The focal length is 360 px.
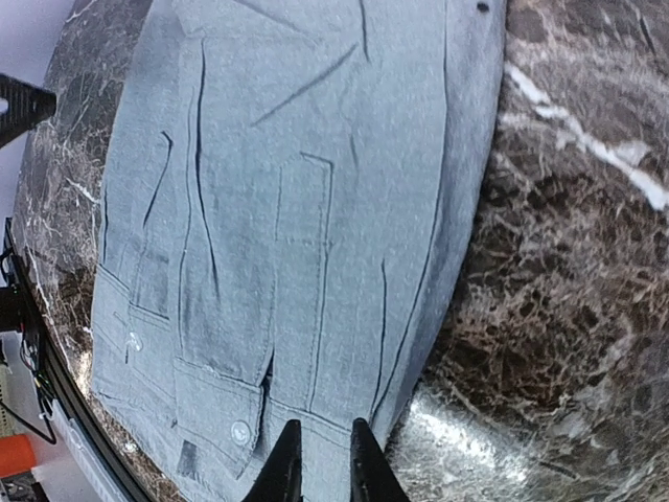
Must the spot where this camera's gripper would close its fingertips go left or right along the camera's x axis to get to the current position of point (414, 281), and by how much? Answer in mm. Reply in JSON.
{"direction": "right", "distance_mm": 31}

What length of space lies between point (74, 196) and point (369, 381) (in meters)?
0.306

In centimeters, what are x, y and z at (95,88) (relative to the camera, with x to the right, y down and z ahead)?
(-21.5, -15.3, 26.4)

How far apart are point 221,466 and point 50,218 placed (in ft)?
1.068

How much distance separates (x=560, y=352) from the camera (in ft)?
0.326

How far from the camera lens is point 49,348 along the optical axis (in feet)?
1.074

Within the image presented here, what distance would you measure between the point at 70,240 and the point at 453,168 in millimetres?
326

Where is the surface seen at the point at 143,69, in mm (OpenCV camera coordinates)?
(-131, -131, 213)

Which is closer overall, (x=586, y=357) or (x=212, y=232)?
(x=586, y=357)

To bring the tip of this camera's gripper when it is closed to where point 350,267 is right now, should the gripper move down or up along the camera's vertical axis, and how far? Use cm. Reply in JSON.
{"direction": "up", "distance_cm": 4.6}

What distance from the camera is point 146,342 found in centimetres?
19.5

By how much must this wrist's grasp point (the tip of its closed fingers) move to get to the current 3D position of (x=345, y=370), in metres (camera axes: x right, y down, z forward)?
(0.007, -0.006, 0.039)

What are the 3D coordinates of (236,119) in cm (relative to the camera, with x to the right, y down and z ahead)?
(-4.3, -6.4, 16.1)

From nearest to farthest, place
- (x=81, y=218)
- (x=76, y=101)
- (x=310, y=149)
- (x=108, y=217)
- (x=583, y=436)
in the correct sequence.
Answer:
(x=583, y=436)
(x=310, y=149)
(x=108, y=217)
(x=81, y=218)
(x=76, y=101)

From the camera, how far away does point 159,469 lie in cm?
20.2

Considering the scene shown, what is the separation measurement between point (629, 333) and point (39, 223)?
0.521m

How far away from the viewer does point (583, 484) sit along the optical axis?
0.090 meters

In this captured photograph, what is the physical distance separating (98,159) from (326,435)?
0.914 feet

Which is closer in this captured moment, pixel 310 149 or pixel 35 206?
pixel 310 149

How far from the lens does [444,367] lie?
120 mm

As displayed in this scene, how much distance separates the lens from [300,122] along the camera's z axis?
5.64 inches

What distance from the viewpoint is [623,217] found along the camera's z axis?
0.089 metres

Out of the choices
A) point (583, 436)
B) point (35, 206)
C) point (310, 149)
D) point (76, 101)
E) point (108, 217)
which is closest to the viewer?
point (583, 436)

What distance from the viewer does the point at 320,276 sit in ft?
0.451

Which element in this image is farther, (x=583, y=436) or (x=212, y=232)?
(x=212, y=232)

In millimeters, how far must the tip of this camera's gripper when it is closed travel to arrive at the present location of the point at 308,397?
47

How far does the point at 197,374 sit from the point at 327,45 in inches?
6.64
